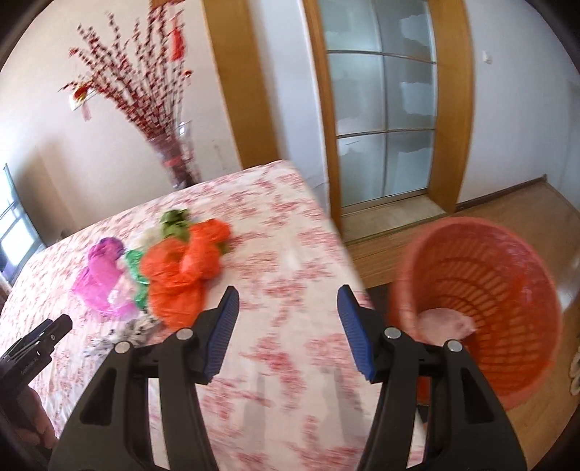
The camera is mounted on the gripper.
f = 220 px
what's the real distance the orange bag seen at (x=181, y=271) to the spot at (x=402, y=302)
about 23.8 cm

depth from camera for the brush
brush not visible

Is a pale bag in the frame?
yes

How far would I have to move to get from the spot at (x=151, y=204) to the spot at (x=129, y=242) in a straight line?
about 13.9 cm

which is nearer, the spot at (x=223, y=312) or the spot at (x=401, y=169)
the spot at (x=223, y=312)

